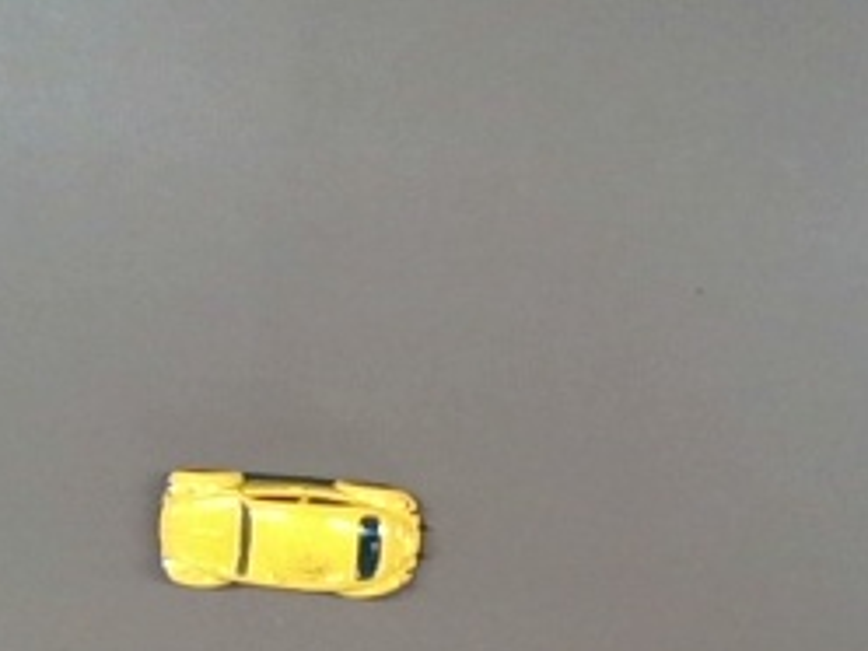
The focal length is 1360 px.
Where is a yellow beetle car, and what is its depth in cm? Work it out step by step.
Pixel: (344, 537)
Edge pixels: (164, 525), (422, 543)
Apparent size = √((422 − 164)² + (543 − 525)²) = 259 px
True size ≈ 10.5 cm
Distance = focal length × true size / apparent size = 1360 × 10.5 / 259 = 55.1 cm
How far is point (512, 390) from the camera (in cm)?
55.8
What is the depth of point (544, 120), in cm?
54.2
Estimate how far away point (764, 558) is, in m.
0.564
